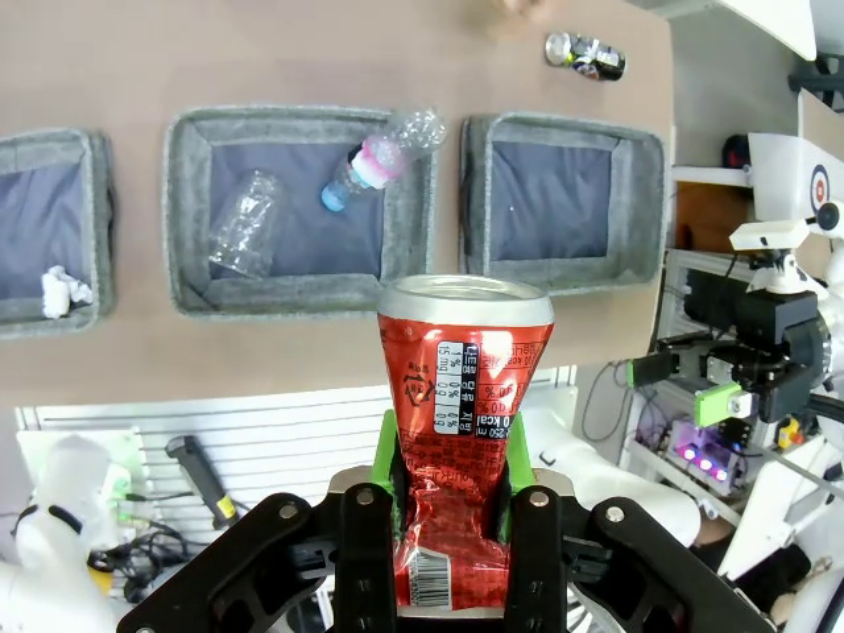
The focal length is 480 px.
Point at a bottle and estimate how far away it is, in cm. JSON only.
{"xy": [414, 135], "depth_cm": 44.1}
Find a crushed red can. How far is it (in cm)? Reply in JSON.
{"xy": [464, 339], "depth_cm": 10.6}
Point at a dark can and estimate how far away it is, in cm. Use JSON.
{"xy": [596, 60], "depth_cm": 56.0}
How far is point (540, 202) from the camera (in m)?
0.63
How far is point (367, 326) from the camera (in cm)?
60.8
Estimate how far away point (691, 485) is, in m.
1.67
